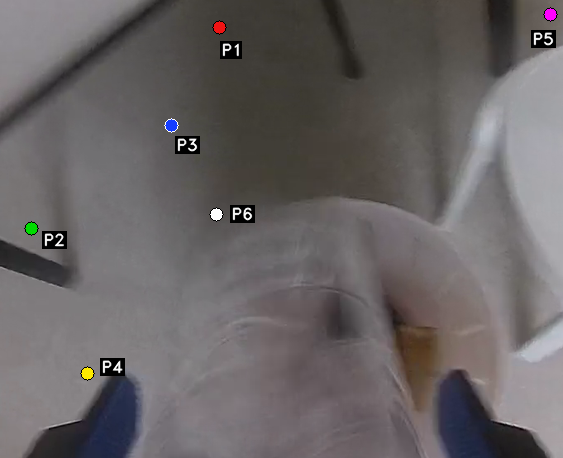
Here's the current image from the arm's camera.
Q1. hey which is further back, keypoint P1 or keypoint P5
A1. keypoint P1

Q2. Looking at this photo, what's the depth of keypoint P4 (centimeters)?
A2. 105.4 centimeters

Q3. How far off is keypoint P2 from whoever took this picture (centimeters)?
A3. 119.7 centimeters

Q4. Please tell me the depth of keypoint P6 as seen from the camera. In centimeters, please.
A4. 104.4 centimeters

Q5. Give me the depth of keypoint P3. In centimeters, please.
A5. 113.2 centimeters

